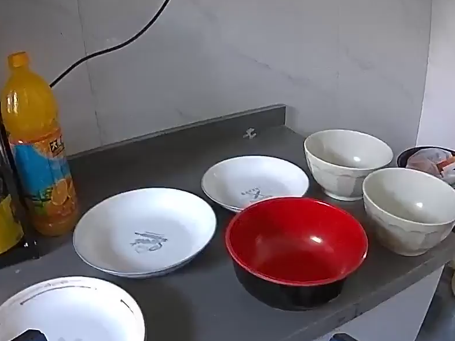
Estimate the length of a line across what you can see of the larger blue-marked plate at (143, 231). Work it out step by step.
Physical size ≈ 20.4 cm
Edge pixels: (73, 244), (217, 222)
Apparent size = √((217 − 73)² + (244 − 222)²) = 146 px
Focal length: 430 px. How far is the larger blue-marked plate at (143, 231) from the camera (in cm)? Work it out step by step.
Depth = focal length × physical size / apparent size = 430 × 20.4 / 146 = 60.1 cm
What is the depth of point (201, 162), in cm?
80.9
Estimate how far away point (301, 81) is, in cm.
91.5
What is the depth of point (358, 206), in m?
0.653
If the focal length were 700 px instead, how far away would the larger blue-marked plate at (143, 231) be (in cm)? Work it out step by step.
Depth = focal length × physical size / apparent size = 700 × 20.4 / 146 = 97.8 cm
